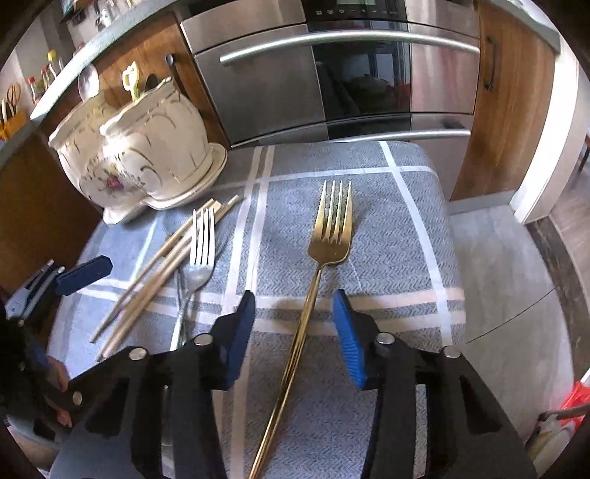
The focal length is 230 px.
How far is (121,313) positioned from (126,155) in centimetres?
13.9

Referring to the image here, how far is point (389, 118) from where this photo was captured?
1.326 ft

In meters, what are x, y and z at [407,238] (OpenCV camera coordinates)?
(0.077, -0.002, 0.139)

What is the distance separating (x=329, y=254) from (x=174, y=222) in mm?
156

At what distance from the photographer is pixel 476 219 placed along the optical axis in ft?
2.249

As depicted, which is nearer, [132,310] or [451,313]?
[451,313]

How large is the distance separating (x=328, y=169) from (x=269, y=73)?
27.7 cm

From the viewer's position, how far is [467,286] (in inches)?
22.60

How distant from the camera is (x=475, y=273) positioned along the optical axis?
0.585 m

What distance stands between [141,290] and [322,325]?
0.158m

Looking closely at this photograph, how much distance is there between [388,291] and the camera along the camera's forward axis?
0.124 m

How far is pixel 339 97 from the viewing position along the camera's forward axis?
0.372 meters

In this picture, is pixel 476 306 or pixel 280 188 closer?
pixel 280 188

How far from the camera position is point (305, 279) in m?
0.141

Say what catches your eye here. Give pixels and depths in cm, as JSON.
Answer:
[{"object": "cream floral ceramic holder", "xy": [144, 151], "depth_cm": 14.1}, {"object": "silver fork", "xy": [199, 254], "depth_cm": 16.9}, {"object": "steel oven", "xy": [350, 74], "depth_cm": 32.9}, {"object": "grey-blue checked cloth", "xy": [406, 228], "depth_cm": 14.3}, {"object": "gold fork", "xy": [325, 251], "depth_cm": 14.9}]

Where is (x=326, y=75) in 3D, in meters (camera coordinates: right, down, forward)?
(0.063, -0.305, 0.332)

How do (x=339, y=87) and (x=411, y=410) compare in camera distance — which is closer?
(x=411, y=410)

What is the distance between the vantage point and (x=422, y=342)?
10.1 cm
